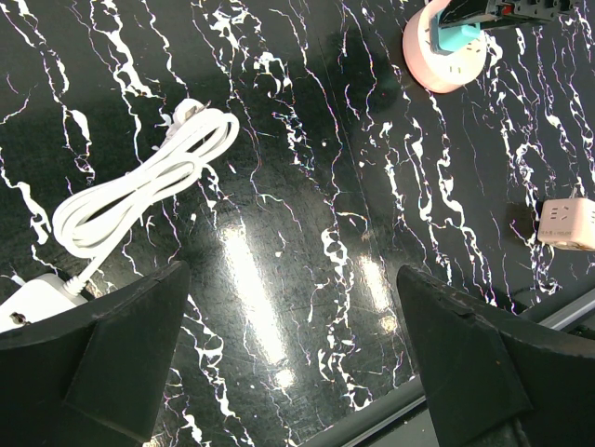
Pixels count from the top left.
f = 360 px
Seen from the camera, the point at (445, 401) lies at a depth of 4.1 in.
Looking at the pink cube adapter at (569, 222) and the plug at (457, 37), the one further back is the pink cube adapter.
Seen from the camera, the block at (437, 70) lies at a depth of 15.9 in.
The plug at (457, 37) and the pink cube adapter at (569, 222) sit about 10.9 in from each other.
Along the camera's viewing axis, the point at (464, 61) is 16.4 in out.
In camera coordinates, the point at (235, 76) has a depth of 13.9 in.
In the real scene, the point at (482, 53) and the block at (437, 70) are separated by 2.9 in, point to point.
distance from the point at (72, 403) to the point at (227, 385) is roughly 11.9 in
